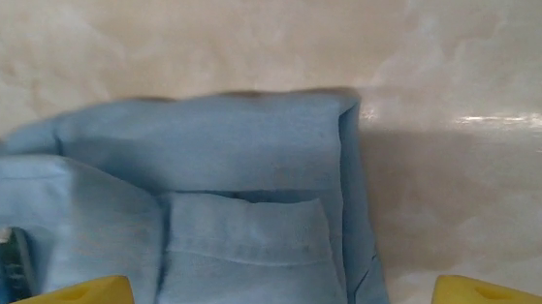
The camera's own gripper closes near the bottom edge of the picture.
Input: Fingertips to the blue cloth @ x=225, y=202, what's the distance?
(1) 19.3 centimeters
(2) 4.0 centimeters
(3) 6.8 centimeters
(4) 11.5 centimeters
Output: 3
